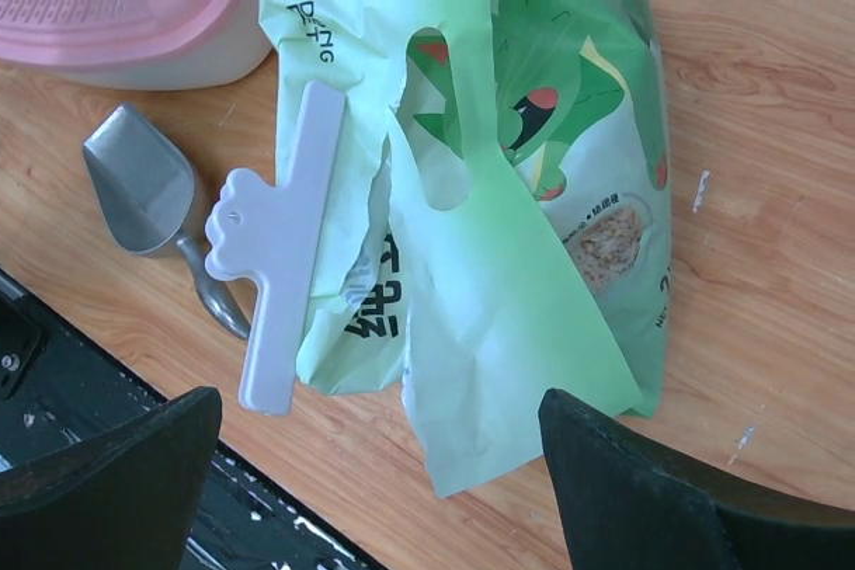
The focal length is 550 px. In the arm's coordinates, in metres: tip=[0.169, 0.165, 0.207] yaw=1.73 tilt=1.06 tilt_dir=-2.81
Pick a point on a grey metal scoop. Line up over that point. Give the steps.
Grey metal scoop: at (150, 193)
Going straight down, the gripper lands at: (436, 411)
Error right in the image ≈ -0.257 m
Error up in the image ≈ 0.176 m
Image right, in the arm's axes = (cos(yaw), sin(yaw)) = (cos(1.73), sin(1.73)) = (-0.159, 0.987)
Image up, in the arm's axes = (-sin(yaw), cos(yaw)) = (-0.987, -0.159)
Move = error right · image right + error up · image up = -0.257 · (-0.159, 0.987) + 0.176 · (-0.987, -0.159) = (-0.133, -0.282) m
Target = tip + move = (0.169, 0.165) + (-0.133, -0.282) = (0.036, -0.117) m
Length of the move = √((-0.133)² + (-0.282)²) = 0.312 m
Lined up already (within 0.02 m)? 0.312 ≥ 0.02, so no
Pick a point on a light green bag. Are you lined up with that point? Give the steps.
Light green bag: at (476, 305)
Going straight down, the gripper lands at: (436, 411)
Error right in the image ≈ 0.016 m
Error up in the image ≈ 0.042 m
Image right, in the arm's axes = (cos(yaw), sin(yaw)) = (cos(1.73), sin(1.73)) = (-0.159, 0.987)
Image up, in the arm's axes = (-sin(yaw), cos(yaw)) = (-0.987, -0.159)
Move = error right · image right + error up · image up = 0.016 · (-0.159, 0.987) + 0.042 · (-0.987, -0.159) = (-0.044, 0.009) m
Target = tip + move = (0.169, 0.165) + (-0.044, 0.009) = (0.125, 0.174) m
Length of the move = √((-0.044)² + 0.009²) = 0.045 m
Lined up (within 0.02 m)? 0.045 ≥ 0.02, so no
